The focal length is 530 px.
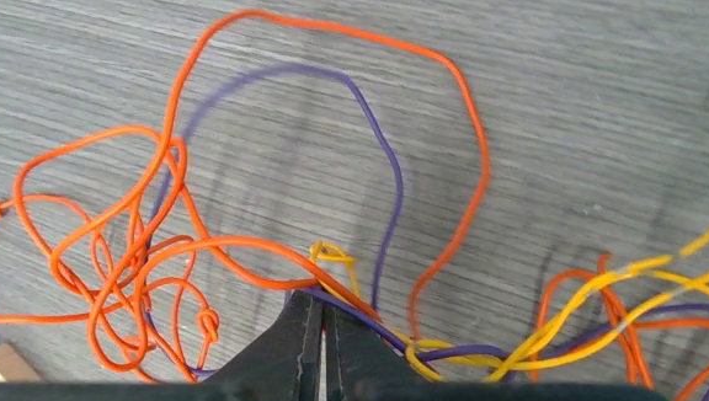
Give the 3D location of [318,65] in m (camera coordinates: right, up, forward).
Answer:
(-0.012, 0.045, 0.181)

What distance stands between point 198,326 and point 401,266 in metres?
0.082

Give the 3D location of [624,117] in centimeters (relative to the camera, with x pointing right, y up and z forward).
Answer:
(7.6, 2.3, 15.4)

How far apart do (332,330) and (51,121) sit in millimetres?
174

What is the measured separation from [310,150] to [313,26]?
0.041 m

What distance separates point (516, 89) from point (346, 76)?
0.176 ft

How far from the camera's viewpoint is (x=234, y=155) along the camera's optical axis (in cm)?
19.1

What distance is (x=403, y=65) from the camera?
172mm

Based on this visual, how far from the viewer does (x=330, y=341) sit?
100 millimetres

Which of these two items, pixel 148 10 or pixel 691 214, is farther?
pixel 148 10

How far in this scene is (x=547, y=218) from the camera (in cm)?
16.0

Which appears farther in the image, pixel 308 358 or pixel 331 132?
pixel 331 132

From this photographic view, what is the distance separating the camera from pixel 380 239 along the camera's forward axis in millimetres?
176

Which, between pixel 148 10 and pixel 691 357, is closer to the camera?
pixel 691 357

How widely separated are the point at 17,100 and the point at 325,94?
0.139m

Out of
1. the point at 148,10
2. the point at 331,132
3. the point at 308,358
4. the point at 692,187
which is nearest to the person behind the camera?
the point at 308,358

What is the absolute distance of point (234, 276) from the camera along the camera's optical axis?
192 mm

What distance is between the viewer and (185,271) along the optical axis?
197mm

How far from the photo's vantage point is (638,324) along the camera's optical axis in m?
0.153

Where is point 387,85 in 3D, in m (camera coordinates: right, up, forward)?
(0.010, 0.037, 0.174)

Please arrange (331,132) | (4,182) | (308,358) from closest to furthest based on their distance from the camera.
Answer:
1. (308,358)
2. (331,132)
3. (4,182)

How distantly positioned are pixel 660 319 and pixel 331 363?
110 millimetres

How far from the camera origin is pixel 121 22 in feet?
0.669
